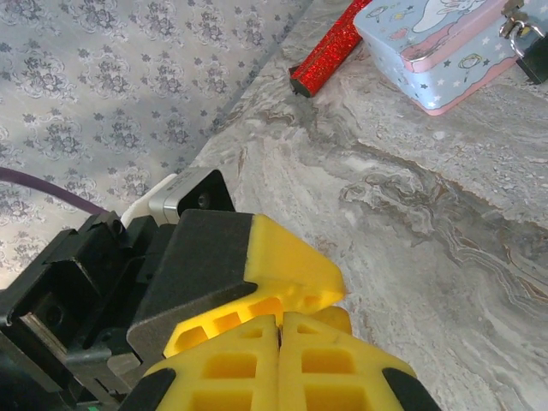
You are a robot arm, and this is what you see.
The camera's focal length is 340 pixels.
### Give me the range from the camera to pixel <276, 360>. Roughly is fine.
About 7 centimeters

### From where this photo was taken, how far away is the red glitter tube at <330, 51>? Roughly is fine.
About 43 centimeters

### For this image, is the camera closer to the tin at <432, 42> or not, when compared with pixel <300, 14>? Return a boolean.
True

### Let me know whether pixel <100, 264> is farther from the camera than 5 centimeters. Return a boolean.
True

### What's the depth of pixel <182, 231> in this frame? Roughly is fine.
About 13 centimeters

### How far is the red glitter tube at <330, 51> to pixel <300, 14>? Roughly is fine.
About 28 centimeters

